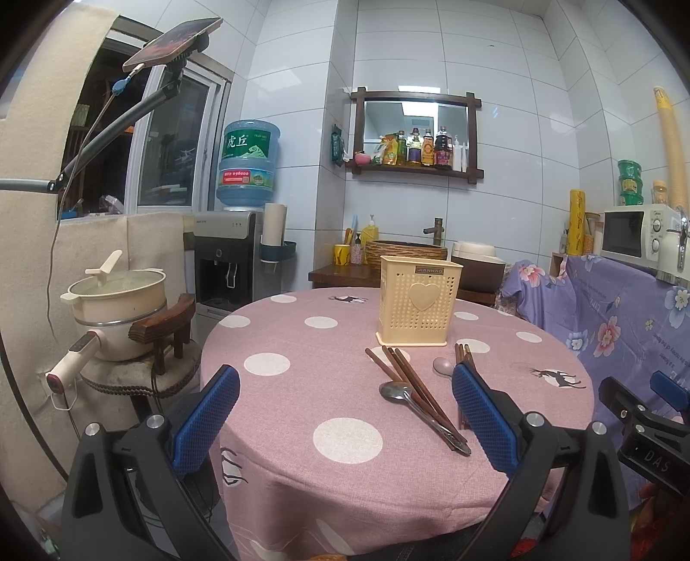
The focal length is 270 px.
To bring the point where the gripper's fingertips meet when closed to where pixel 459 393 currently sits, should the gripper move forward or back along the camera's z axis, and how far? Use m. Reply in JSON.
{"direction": "back", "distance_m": 0.030}

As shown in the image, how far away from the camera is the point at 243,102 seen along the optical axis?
1.129 metres

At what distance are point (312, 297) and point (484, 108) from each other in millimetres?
1485

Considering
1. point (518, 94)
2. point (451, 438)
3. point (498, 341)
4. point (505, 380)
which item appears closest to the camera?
point (451, 438)

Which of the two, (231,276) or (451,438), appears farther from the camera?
(231,276)

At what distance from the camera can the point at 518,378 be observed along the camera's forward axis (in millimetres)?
350

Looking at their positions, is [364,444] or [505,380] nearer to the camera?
[364,444]

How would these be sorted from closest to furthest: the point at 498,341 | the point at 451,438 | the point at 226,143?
the point at 451,438 < the point at 498,341 < the point at 226,143

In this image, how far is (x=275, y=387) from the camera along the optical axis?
0.322m

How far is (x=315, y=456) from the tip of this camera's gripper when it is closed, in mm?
151

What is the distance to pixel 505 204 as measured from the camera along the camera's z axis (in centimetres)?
125.0

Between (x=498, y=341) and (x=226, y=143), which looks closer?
(x=498, y=341)

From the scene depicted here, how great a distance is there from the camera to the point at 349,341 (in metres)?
0.483

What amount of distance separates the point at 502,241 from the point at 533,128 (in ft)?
2.554

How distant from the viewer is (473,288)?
96.0 cm

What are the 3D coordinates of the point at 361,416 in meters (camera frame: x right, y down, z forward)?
(0.018, 0.145, 0.279)

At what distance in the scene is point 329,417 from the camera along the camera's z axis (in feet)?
0.899

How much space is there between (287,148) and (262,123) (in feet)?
0.688

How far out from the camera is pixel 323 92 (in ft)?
3.320

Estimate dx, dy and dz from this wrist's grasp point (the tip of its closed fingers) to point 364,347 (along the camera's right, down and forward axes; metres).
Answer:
(0.034, 0.068, 0.330)

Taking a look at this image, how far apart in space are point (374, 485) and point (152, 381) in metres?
0.510

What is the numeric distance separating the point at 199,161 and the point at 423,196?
1.191 m

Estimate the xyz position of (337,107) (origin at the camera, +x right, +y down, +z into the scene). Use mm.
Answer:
(-42, -974, 1177)

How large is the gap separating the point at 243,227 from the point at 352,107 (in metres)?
1.060

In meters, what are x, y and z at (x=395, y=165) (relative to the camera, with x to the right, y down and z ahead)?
(0.268, -0.664, 1.297)

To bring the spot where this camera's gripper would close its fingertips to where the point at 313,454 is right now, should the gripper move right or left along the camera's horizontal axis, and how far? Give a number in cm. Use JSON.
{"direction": "left", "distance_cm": 3.0}

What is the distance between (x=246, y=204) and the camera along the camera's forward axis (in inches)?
40.58
